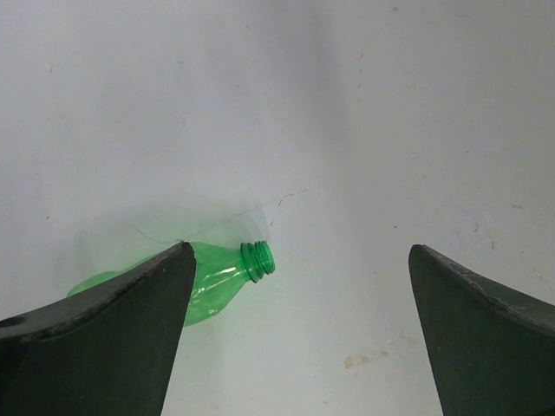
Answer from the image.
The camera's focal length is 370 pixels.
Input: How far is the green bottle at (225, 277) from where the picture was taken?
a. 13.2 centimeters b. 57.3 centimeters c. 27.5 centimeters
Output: c
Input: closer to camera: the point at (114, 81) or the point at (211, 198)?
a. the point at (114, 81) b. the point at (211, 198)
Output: b
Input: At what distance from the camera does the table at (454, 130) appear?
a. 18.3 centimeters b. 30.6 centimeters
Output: b
